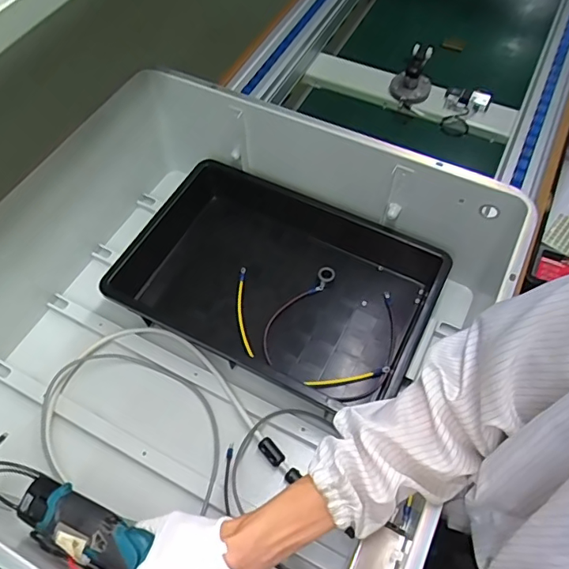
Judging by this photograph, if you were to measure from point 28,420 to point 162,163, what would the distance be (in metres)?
0.476

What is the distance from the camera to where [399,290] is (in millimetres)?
791

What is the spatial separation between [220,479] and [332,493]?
0.275 meters

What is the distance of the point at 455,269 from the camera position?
77.8cm

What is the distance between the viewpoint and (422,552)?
43.1 centimetres

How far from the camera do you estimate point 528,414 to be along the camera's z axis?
0.372 m

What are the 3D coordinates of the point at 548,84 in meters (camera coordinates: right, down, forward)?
(0.592, -0.450, 1.126)

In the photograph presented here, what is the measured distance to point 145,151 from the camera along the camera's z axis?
874 mm

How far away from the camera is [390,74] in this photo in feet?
4.551

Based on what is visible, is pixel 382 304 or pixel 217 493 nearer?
pixel 217 493

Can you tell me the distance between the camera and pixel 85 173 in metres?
0.839

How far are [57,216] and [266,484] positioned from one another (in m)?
0.543

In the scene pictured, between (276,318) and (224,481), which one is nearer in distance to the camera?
(224,481)

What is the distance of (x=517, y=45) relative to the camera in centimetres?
192.2

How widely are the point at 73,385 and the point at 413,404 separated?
1.677 feet

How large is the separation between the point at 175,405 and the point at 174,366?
0.058 metres

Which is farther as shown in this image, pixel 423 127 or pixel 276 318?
pixel 423 127

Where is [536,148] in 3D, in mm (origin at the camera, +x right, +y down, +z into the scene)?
(524, -282, 1041)

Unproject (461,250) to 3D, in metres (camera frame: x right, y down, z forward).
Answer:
(0.262, -0.050, 0.743)

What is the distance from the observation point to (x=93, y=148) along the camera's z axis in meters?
0.827

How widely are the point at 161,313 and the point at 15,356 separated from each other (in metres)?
0.245

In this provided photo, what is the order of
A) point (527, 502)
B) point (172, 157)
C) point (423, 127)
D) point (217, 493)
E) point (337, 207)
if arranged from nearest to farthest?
point (527, 502), point (217, 493), point (337, 207), point (172, 157), point (423, 127)

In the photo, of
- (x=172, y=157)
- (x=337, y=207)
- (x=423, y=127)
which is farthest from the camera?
(x=423, y=127)
